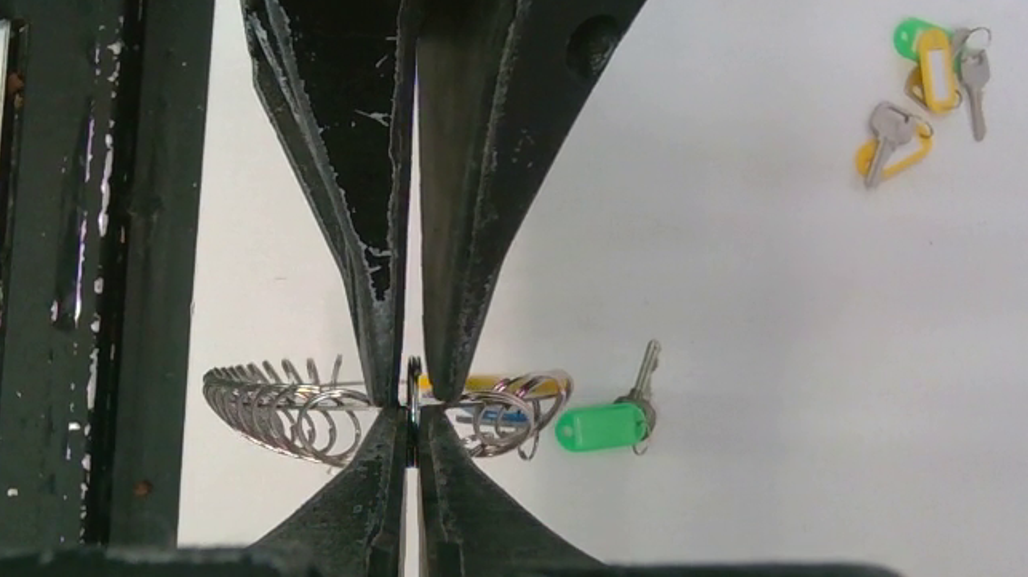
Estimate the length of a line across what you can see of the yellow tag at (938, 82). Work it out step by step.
True span ≈ 4.6 cm
Endpoints: (929, 31), (944, 111)
Span in pixels = √((944 − 929)² + (111 − 31)²) = 81 px
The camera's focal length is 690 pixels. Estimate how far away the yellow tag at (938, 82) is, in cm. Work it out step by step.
Depth = focal length × true span ÷ span in pixels = 690 × 4.6 ÷ 81 = 39.2 cm
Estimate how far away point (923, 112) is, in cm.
39.7
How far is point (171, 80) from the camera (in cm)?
33.2
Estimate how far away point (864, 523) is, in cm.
38.3
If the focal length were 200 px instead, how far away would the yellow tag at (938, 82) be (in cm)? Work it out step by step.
Depth = focal length × true span ÷ span in pixels = 200 × 4.6 ÷ 81 = 11.4 cm
